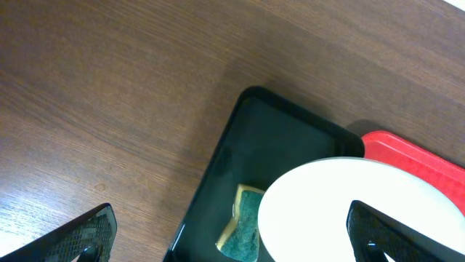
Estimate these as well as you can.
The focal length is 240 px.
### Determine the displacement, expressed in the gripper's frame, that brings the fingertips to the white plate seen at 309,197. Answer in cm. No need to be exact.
right by 6 / down by 6 / forward by 8

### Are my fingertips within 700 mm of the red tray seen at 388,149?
yes

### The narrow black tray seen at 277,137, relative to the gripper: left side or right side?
right

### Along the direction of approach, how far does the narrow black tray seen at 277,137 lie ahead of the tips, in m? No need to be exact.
0.23

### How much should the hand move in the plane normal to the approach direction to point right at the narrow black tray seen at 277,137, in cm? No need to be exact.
right by 6 / down by 9

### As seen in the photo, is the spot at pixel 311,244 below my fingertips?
yes

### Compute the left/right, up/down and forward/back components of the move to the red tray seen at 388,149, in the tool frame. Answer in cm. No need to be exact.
right by 24 / down by 11 / forward by 24

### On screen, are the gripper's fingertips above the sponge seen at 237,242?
yes

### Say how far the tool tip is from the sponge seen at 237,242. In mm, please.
240

